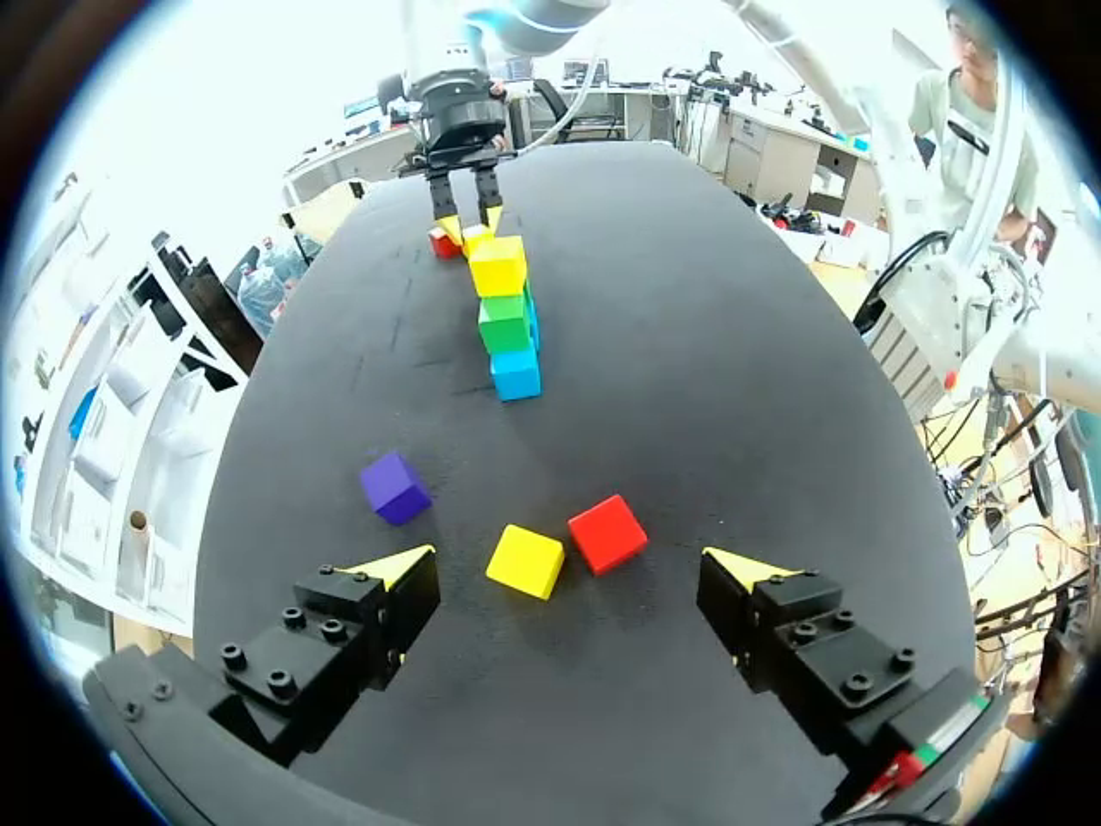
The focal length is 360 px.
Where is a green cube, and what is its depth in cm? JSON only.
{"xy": [503, 317], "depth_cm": 22.0}
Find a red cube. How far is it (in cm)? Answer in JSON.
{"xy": [606, 532], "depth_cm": 17.8}
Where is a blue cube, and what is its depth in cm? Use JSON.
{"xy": [513, 370], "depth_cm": 23.7}
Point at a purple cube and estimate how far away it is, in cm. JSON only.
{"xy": [396, 491], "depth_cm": 19.5}
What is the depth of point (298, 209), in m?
1.075
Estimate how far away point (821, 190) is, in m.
1.441
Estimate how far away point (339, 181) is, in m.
2.182
